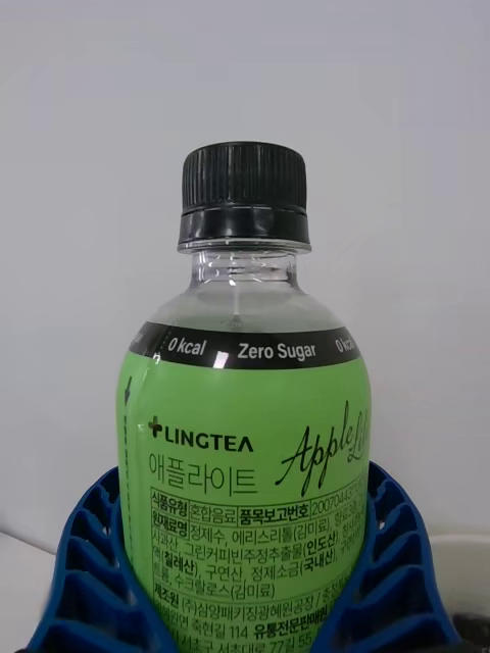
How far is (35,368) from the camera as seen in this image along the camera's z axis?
0.487 meters

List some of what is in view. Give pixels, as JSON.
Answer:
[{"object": "bottle", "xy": [245, 429]}]

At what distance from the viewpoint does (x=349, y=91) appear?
270 millimetres

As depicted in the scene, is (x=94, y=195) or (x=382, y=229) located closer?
(x=382, y=229)

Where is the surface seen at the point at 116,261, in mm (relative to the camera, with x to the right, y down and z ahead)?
(-126, -65, 397)

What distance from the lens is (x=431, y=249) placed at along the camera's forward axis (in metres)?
0.260

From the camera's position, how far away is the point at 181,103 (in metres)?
0.324

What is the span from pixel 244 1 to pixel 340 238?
19.1 centimetres

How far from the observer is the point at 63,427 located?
0.500 meters

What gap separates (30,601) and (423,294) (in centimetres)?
67.6

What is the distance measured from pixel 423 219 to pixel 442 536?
0.761 ft

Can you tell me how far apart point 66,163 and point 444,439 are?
1.322 feet

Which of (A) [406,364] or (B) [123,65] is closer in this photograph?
(A) [406,364]

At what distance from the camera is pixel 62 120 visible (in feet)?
1.208

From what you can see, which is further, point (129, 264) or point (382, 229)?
point (129, 264)

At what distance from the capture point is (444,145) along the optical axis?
254 millimetres

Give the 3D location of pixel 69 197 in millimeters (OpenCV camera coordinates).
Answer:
(-170, -127, 390)

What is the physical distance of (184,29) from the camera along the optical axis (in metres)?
0.312
